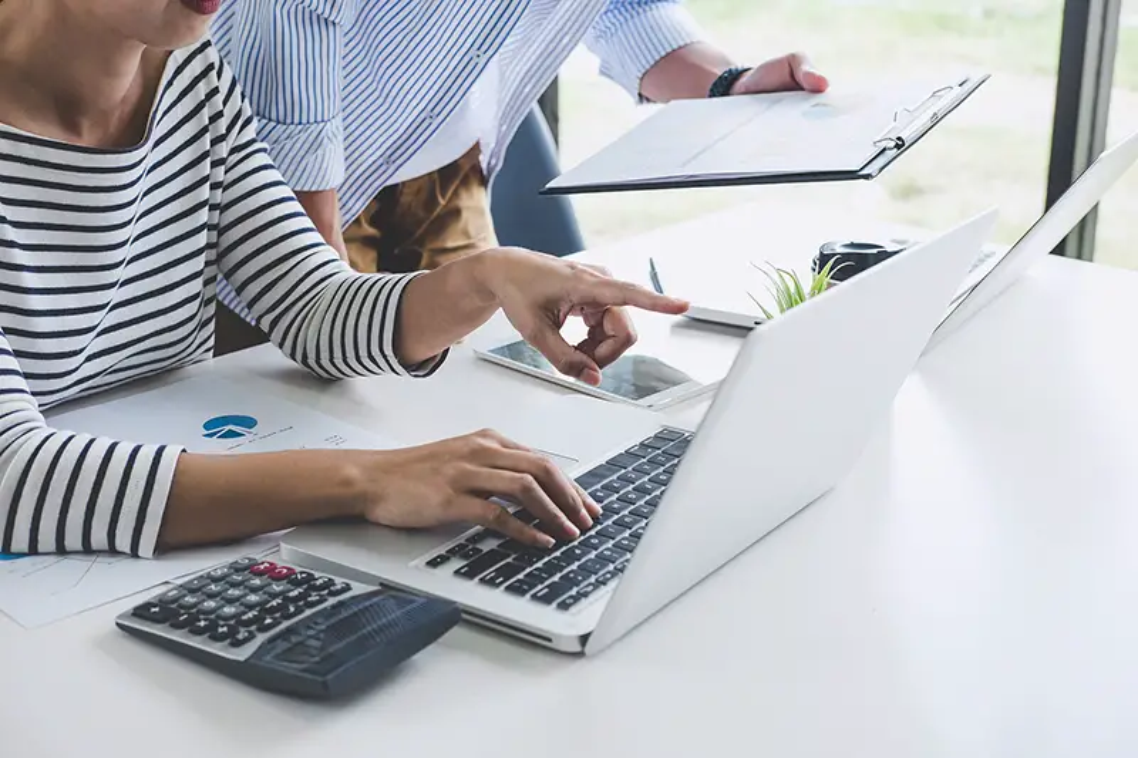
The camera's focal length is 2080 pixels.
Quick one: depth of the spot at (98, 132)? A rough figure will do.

Estimated at 1.37 metres.

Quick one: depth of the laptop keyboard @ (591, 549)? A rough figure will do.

Estimated at 1.12 metres.

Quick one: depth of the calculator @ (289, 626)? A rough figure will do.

Estimated at 1.04 metres.

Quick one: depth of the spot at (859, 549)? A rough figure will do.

Estimated at 1.16 metres.

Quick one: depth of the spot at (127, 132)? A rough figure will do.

Estimated at 1.39 metres.

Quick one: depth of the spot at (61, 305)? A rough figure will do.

Estimated at 1.34 metres.

